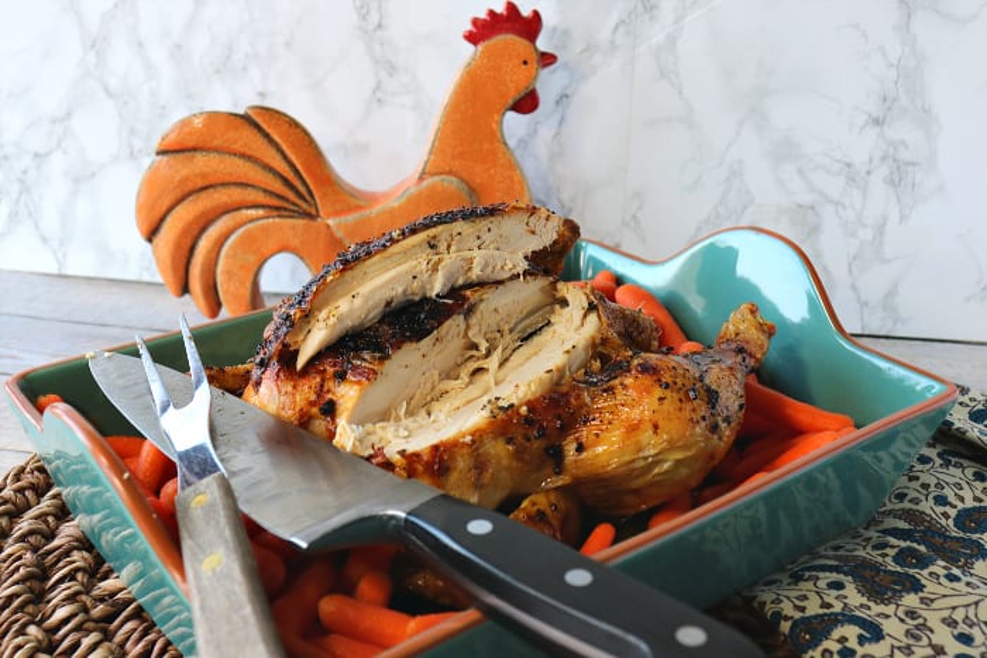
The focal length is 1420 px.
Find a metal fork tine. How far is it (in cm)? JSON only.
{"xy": [154, 379], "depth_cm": 57.4}
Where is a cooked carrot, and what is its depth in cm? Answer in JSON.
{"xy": [793, 410], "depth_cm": 61.0}
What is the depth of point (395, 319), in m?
0.561
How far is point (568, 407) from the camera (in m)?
0.549
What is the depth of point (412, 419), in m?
0.545
